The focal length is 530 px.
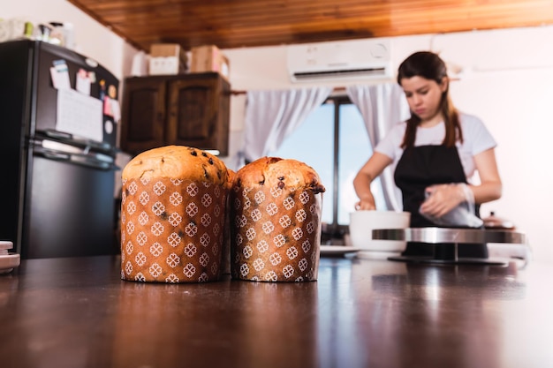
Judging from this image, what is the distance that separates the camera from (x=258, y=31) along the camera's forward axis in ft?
13.6

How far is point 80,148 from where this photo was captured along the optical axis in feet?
9.79

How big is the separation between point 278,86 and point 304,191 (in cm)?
393

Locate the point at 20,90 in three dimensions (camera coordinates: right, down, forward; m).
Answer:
(-1.30, -0.48, 2.70)

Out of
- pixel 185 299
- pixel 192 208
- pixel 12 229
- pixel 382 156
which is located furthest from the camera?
pixel 12 229

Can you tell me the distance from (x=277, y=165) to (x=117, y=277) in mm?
225

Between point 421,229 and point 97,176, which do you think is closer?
point 421,229

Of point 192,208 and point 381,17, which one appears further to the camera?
point 381,17

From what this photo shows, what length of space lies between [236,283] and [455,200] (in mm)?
1057

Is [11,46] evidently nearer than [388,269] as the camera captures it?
No

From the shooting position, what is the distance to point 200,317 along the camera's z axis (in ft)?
1.08

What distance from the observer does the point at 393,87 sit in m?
4.12

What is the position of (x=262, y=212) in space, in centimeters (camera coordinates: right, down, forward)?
(-2, 3, 61)

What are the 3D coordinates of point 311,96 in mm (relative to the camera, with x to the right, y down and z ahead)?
(283, -709, 4301)

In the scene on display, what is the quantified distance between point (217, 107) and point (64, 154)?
4.94 feet

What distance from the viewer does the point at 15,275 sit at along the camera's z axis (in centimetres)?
58

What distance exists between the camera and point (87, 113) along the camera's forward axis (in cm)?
302

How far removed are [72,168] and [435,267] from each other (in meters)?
2.34

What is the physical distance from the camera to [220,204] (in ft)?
1.96

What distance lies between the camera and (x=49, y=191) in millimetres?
2789

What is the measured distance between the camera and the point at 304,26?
400 cm

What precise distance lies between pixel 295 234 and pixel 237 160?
3.79 meters

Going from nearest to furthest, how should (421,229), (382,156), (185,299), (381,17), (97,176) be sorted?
(185,299), (421,229), (382,156), (97,176), (381,17)
